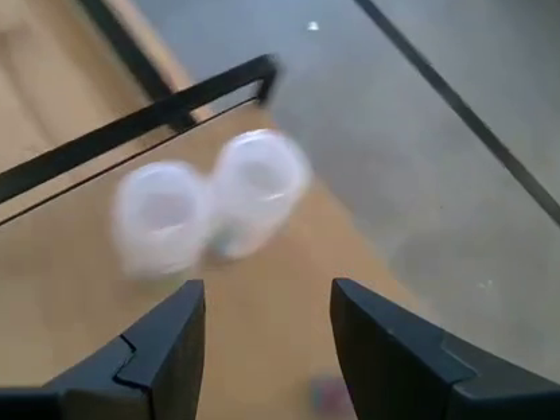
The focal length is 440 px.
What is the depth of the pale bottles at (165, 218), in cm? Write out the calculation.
Actual span ≈ 3.3 cm
Edge pixels: (112, 222), (213, 215)
Span in the image = sqrt((213 - 112)^2 + (222 - 215)^2) = 101 px
Depth = focal length * actual span / span in the image = 440 * 3.3 / 101 = 14.4 cm
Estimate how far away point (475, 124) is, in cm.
162.9
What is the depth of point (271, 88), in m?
0.222
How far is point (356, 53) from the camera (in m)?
1.647
